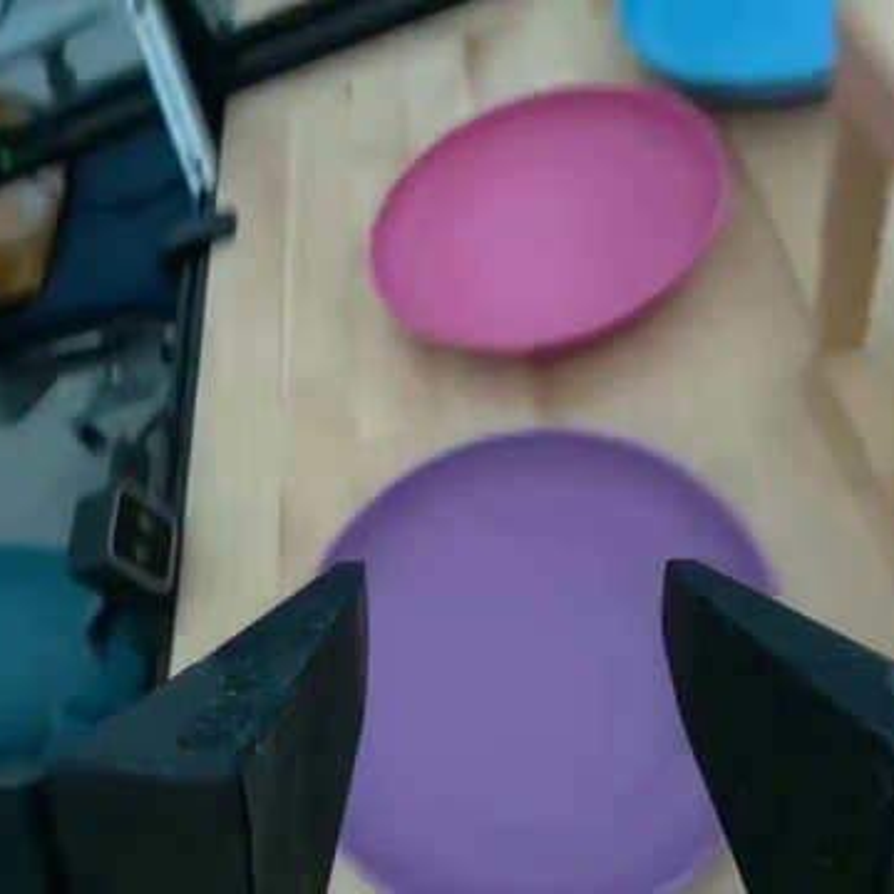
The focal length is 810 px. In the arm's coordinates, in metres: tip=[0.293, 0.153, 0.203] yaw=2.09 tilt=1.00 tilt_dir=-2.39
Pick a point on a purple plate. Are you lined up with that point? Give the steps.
Purple plate: pixel (530, 793)
Where the gripper would land if lowered straight down: (682, 835)
Error right in the picture: about -0.054 m
Error up in the picture: about 0.019 m
Picture right, in the arm's axes = (cos(yaw), sin(yaw)) = (cos(2.09), sin(2.09)) = (-0.496, 0.868)
Picture up, in the arm's axes = (-sin(yaw), cos(yaw)) = (-0.868, -0.496)
Move = error right * picture right + error up * picture up = -0.054 * (-0.496, 0.868) + 0.019 * (-0.868, -0.496) = (0.010, -0.056) m
Goal = tip + move = (0.293, 0.153) + (0.010, -0.056) = (0.303, 0.097) m
Distance to move = sqrt(0.010^2 + (-0.056)^2) = 0.057 m
Lined up (within 0.02 m)? 0.057 >= 0.02, so no
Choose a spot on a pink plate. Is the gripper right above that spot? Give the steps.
Pink plate: pixel (550, 219)
Where the gripper would land if lowered straight down: (682, 835)
Error right in the picture: about -0.023 m
Error up in the picture: about 0.324 m
Picture right, in the arm's axes = (cos(yaw), sin(yaw)) = (cos(2.09), sin(2.09)) = (-0.496, 0.868)
Picture up, in the arm's axes = (-sin(yaw), cos(yaw)) = (-0.868, -0.496)
Move = error right * picture right + error up * picture up = -0.023 * (-0.496, 0.868) + 0.324 * (-0.868, -0.496) = (-0.270, -0.181) m
Goal = tip + move = (0.293, 0.153) + (-0.270, -0.181) = (0.023, -0.028) m
Distance to move = sqrt((-0.270)^2 + (-0.181)^2) = 0.325 m
Lined up (within 0.02 m)? 0.325 >= 0.02, so no
